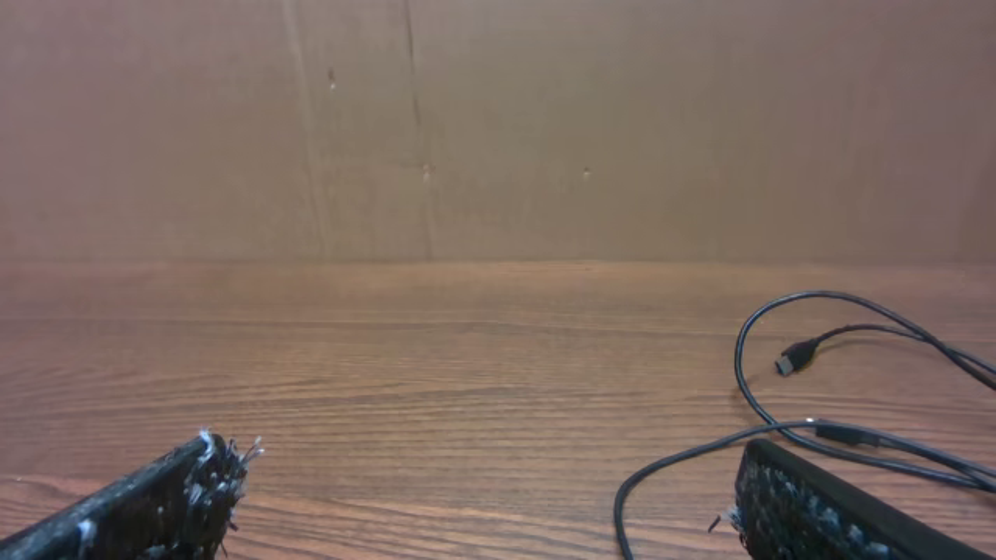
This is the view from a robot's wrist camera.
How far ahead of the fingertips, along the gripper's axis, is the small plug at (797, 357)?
28 centimetres
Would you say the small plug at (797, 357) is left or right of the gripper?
Right
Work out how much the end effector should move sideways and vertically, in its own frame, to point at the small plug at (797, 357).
Right by 25 centimetres; down by 16 centimetres
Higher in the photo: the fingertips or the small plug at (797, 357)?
The small plug at (797, 357)
